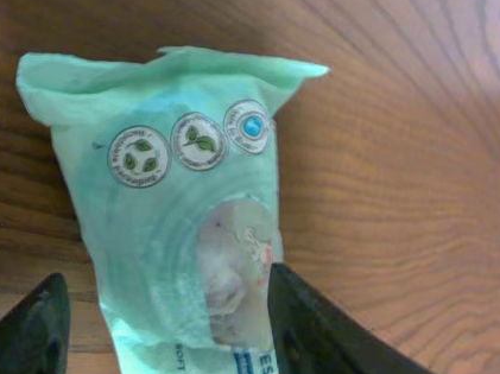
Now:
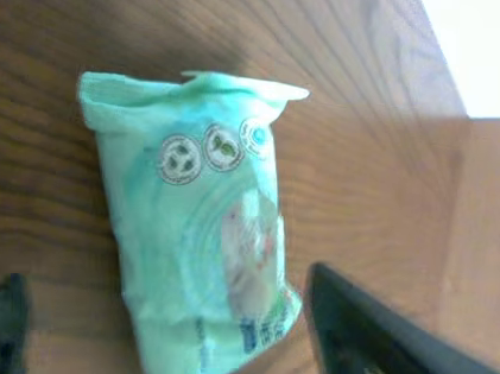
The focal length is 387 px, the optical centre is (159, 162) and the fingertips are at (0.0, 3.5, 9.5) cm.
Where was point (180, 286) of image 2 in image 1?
[151, 306]
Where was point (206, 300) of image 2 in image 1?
[183, 323]
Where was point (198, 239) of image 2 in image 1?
[169, 252]
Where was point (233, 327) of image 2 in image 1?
[220, 353]
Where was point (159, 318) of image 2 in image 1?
[134, 338]
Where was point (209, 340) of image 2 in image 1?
[191, 367]
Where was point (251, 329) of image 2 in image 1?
[247, 356]
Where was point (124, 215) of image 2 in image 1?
[83, 221]
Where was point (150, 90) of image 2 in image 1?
[104, 73]
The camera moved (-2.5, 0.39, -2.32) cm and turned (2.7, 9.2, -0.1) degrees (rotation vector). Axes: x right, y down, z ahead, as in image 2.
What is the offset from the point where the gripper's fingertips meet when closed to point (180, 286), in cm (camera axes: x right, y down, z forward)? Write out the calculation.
Match in image 1: (151, 306)
Lens distortion: small
With the camera's turn undone = (151, 306) rotated by (-2.7, -9.2, 0.1) degrees = (87, 330)
Disparity in x = 87 − 180 = -93 px
Pixels from centre = 87 − 159 = -72 px
Depth = (focal length × move right − pixels from centre × move ahead) ÷ disparity = (387 × (-2.5) − (-72) × (-2.32)) ÷ (-93) = (-967.5 − 167.04) ÷ (-93) = -1134.54 ÷ (-93) = 12.2 cm
Right of the camera = (x − centre x) × depth ÷ focal length = (180 − 159) × 12.2 ÷ 387 = 0.7 cm
Down from the camera = (y − centre y) × depth ÷ focal length = (286 − 162) × 12.2 ÷ 387 = 3.9 cm
From the fingertips = (right, down, depth) − fingertips = (0.7, 3.9, 12.2) − (0.0, 3.5, 9.5) = (0.7, 0.4, 2.7) cm
Between the fingers? no
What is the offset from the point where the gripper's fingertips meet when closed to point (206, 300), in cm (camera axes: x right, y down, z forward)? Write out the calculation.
Match in image 1: (183, 323)
Lens distortion: small
With the camera's turn undone = (183, 323) rotated by (-2.7, -9.2, 0.1) degrees = (120, 345)
Disparity in x = 120 − 206 = -86 px
Pixels from centre = 120 − 159 = -39 px
Depth = (focal length × move right − pixels from centre × move ahead) ÷ disparity = (387 × (-2.5) − (-39) × (-2.32)) ÷ (-86) = (-967.5 − 90.48) ÷ (-86) = -1057.98 ÷ (-86) = 12.3 cm
Right of the camera = (x − centre x) × depth ÷ focal length = (206 − 159) × 12.3 ÷ 387 = 1.5 cm
Down from the camera = (y − centre y) × depth ÷ focal length = (300 − 162) × 12.3 ÷ 387 = 4.4 cm
From the fingertips = (right, down, depth) − fingertips = (1.5, 4.4, 12.3) − (0.0, 3.5, 9.5) = (1.5, 0.9, 2.8) cm
Between the fingers? no
